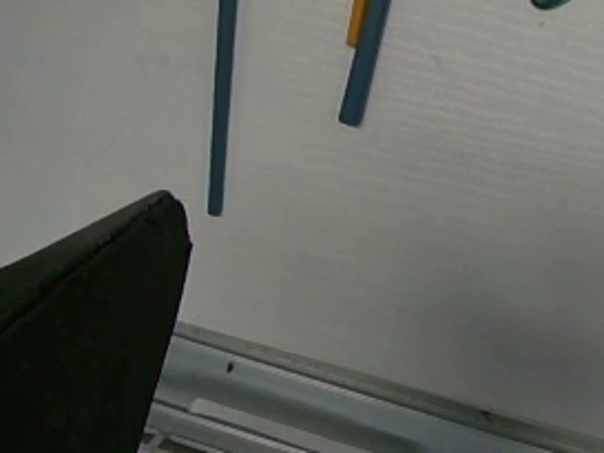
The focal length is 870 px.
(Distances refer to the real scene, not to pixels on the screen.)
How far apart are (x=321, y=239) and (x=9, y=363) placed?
213 millimetres

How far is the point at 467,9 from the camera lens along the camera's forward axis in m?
0.27

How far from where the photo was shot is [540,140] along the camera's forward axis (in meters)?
0.27

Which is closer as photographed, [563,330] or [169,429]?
[563,330]

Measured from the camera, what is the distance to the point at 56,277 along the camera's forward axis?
11.0cm

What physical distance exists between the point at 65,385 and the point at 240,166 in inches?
7.97

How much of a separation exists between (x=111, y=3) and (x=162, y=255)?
190mm

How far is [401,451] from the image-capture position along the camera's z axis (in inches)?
12.74

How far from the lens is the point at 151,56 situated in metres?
0.31

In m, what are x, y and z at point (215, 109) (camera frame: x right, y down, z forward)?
(-0.029, -0.041, 0.306)

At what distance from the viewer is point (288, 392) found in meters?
0.33

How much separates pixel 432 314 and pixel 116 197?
0.12 m

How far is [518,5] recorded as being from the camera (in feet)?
0.87

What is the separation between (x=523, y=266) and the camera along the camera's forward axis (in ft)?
0.94

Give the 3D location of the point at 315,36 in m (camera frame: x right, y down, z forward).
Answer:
(0.004, -0.064, 0.289)

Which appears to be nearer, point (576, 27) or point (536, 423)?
point (576, 27)

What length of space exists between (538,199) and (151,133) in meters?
0.14

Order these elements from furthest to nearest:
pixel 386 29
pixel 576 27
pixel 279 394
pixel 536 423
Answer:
pixel 279 394, pixel 536 423, pixel 386 29, pixel 576 27

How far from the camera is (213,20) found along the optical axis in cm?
29.9

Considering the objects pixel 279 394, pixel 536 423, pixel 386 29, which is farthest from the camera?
pixel 279 394

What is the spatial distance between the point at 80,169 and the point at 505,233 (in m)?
0.15

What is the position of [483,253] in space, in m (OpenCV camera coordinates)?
(0.061, 0.009, 0.290)

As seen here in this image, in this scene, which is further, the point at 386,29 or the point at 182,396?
the point at 182,396
